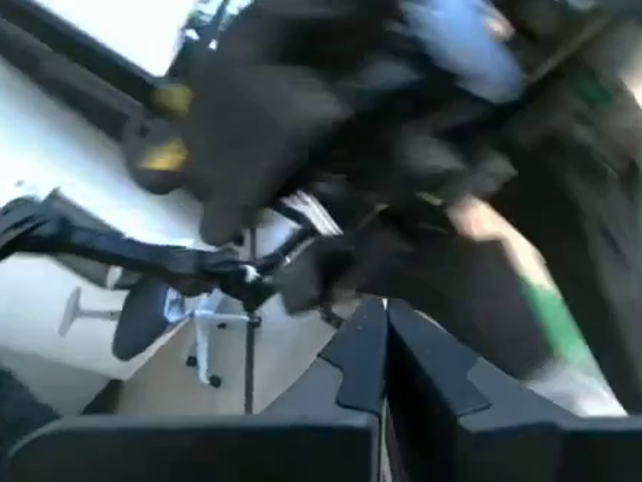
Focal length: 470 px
What's the z-distance of point (601,324) from the camera?
Answer:
around 0.4 ft
Point (628,373) is how far from the camera?
Answer:
around 0.4 ft
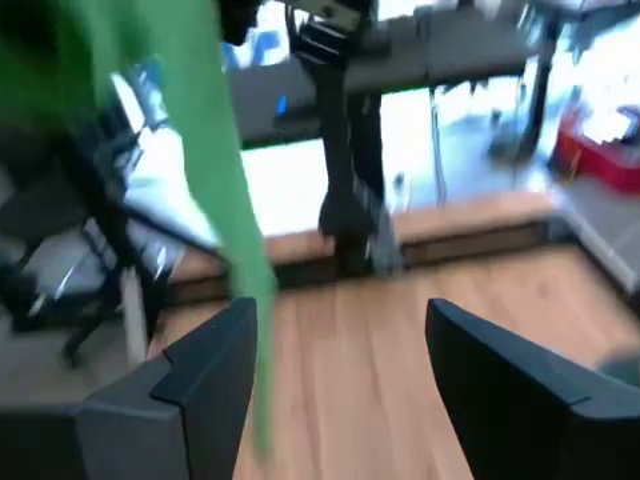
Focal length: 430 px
What's the z-distance of point (514,186) from the camera?
Answer:
around 7.2 ft
Point (150,334) is how far from the camera?
Answer:
around 2.4 ft
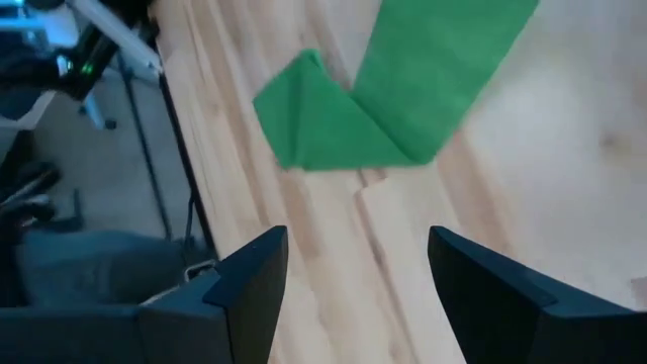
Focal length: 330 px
What's the z-distance of point (307,65) from the camera?
Answer:
around 1.1 ft
Point (532,104) is how far from the camera?
Answer:
around 0.8 ft
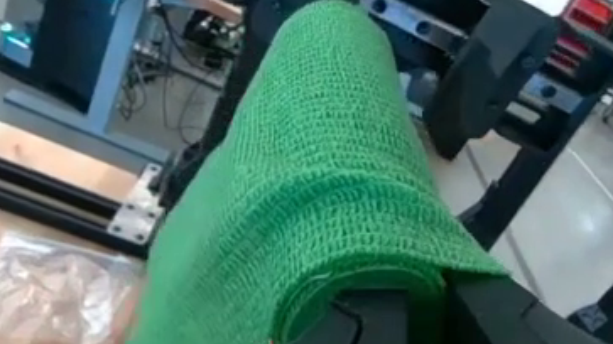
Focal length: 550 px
What's the z-distance of point (468,44) from the camera?
Answer:
around 0.6 ft
Point (409,61) is how far from the camera?
Answer:
around 0.7 ft
